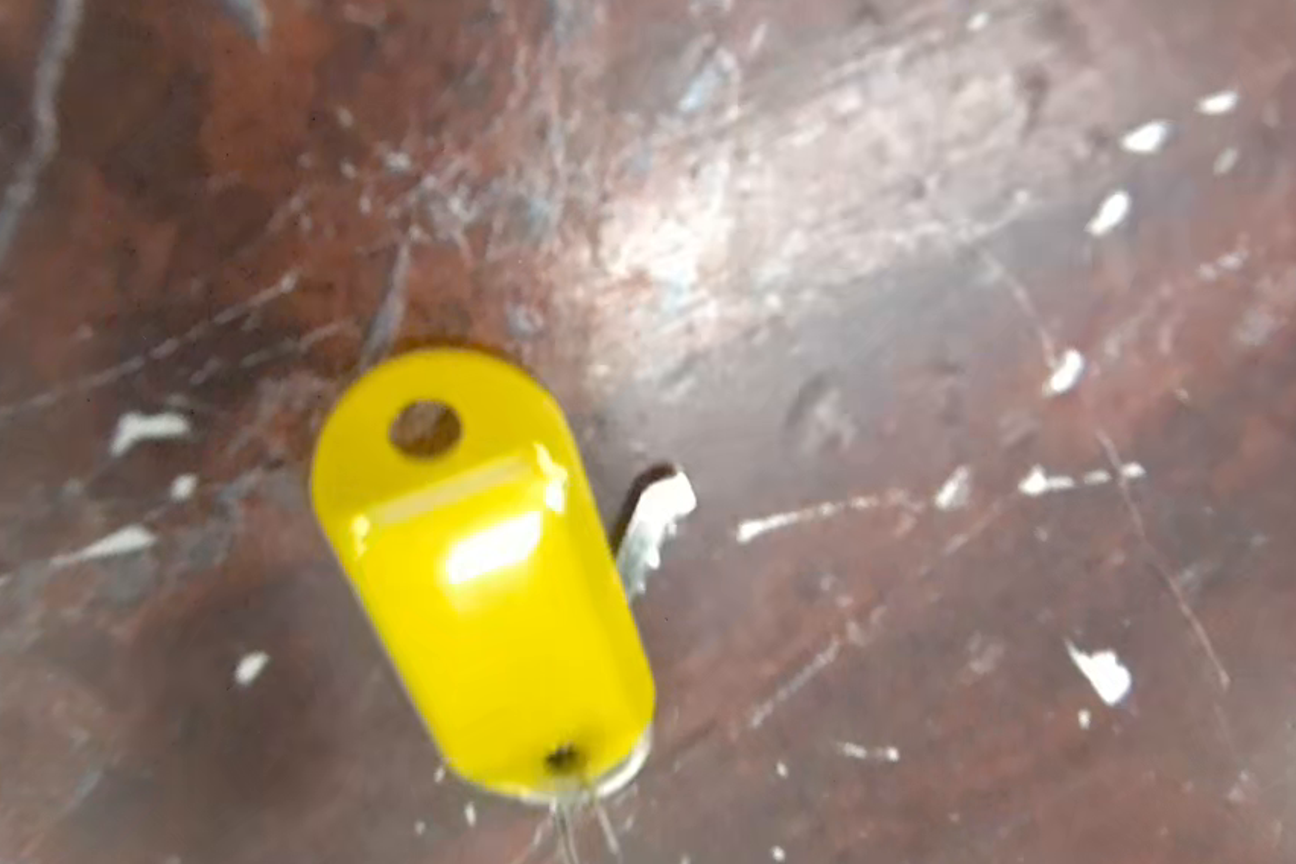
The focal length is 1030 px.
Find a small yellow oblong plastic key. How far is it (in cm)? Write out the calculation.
Position in the image: (449, 472)
Endpoints: (377, 633), (601, 521)
Span in pixels = √((601 − 377)² + (633 − 521)²) = 250 px
True span ≈ 2.2 cm
Distance = focal length × true span ÷ span in pixels = 1030 × 2.2 ÷ 250 = 9.1 cm
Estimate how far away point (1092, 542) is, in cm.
10.9
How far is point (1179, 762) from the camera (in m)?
0.136
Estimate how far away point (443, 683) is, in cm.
9.4
